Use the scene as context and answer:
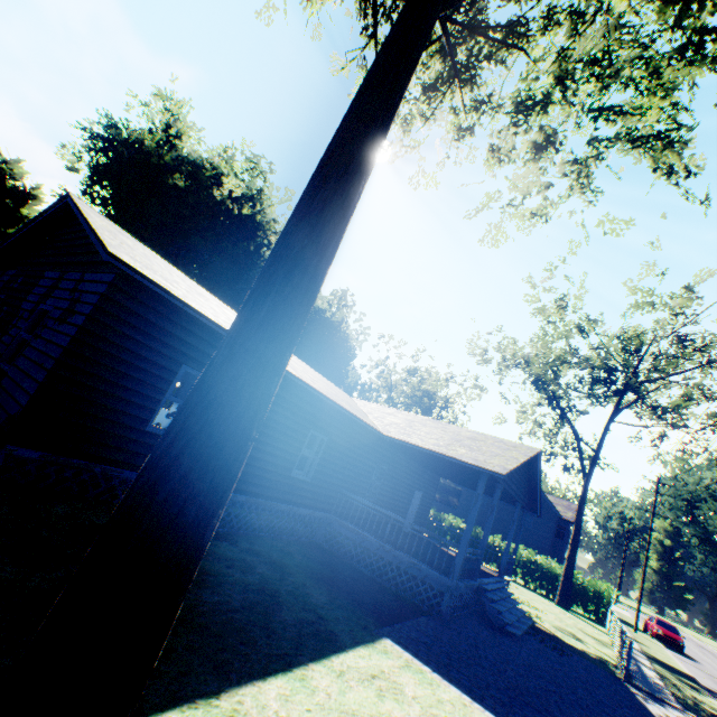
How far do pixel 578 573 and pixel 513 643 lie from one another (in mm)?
19775

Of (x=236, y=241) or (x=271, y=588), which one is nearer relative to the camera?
(x=271, y=588)

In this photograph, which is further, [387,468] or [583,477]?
[583,477]

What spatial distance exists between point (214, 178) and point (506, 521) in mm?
50756

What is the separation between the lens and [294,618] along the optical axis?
673 cm

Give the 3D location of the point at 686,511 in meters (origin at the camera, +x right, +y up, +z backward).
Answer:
(65.07, -30.37, -71.19)

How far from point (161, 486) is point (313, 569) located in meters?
8.89

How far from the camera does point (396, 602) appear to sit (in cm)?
1027

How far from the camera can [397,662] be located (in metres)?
6.75

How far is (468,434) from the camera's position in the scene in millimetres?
16172

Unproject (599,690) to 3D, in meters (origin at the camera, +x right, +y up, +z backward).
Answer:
(6.84, -9.41, -10.16)

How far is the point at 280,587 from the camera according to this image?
7.88 metres

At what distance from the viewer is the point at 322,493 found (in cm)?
1295

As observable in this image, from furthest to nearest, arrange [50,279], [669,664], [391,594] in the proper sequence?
[669,664] → [391,594] → [50,279]

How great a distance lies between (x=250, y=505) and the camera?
10.5 metres

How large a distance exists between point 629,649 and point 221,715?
1522cm

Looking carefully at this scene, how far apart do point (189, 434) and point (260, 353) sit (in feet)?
2.72

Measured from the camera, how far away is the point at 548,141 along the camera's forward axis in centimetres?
880

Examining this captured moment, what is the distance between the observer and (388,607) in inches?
375

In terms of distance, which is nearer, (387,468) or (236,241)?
(387,468)

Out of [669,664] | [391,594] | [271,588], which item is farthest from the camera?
[669,664]

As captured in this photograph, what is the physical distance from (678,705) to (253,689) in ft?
51.3

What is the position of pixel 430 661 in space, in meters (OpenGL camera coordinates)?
(1.49, -6.24, -7.39)
